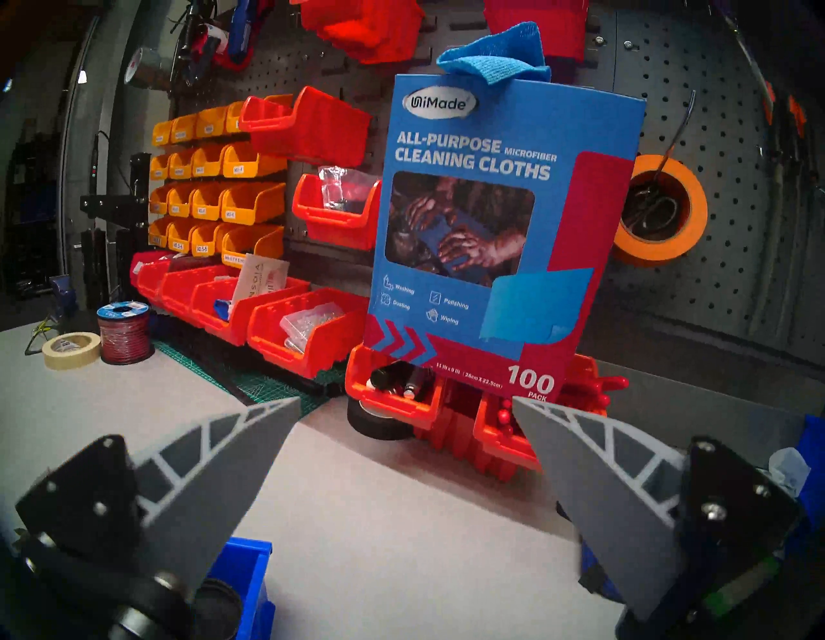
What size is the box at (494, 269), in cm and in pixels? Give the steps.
Physical span ≈ 23.3 cm
Edge pixels: (478, 387), (522, 80)
Apparent span = sqrt((522 - 478)^2 + (387 - 80)^2) = 310 px
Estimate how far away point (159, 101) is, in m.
0.863
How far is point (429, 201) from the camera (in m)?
0.239
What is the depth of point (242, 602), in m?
0.168
